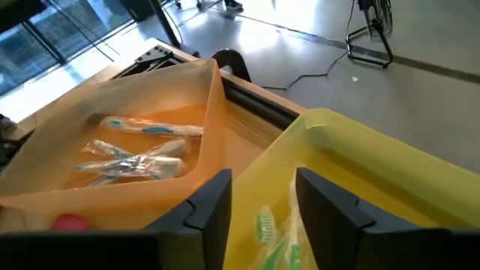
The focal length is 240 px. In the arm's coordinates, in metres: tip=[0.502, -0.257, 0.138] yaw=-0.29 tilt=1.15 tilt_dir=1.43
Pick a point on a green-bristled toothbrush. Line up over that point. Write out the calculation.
Green-bristled toothbrush: at (265, 225)
Spot straight below the gripper: (305, 260)
Gap right in the image ≈ -0.029 m
Gap up in the image ≈ 0.029 m
Image right, in the arm's axes = (cos(yaw), sin(yaw)) = (cos(-0.29), sin(-0.29)) = (0.958, -0.286)
Image up, in the arm's axes = (-sin(yaw), cos(yaw)) = (0.286, 0.958)
Move = gap right × image right + gap up × image up = -0.029 × (0.958, -0.286) + 0.029 × (0.286, 0.958) = (-0.019, 0.036) m
New position = tip + move = (0.502, -0.257) + (-0.019, 0.036) = (0.483, -0.221) m
Distance to move = √((-0.019)² + 0.036²) = 0.041 m
Lined up before moving (within 0.02 m)? 0.041 ≥ 0.02, so no
